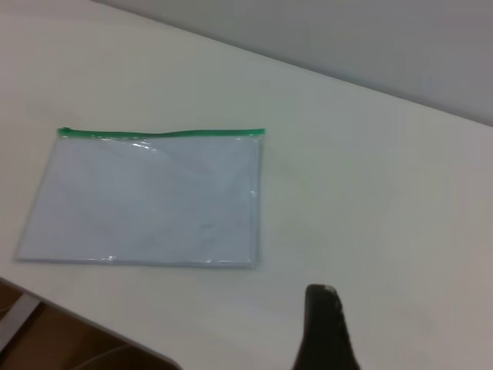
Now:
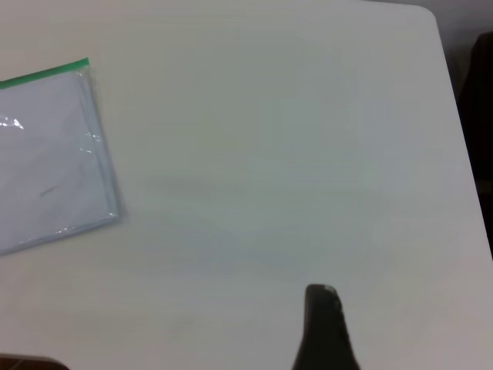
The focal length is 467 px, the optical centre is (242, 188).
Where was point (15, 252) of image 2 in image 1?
[171, 266]
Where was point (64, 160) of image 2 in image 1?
[224, 205]
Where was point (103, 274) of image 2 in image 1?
[231, 307]
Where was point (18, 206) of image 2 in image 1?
[182, 231]
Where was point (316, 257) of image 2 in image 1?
[415, 358]
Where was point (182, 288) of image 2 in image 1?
[290, 342]
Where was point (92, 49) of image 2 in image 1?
[268, 122]
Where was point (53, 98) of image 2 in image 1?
[229, 153]
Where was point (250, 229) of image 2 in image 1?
[361, 312]
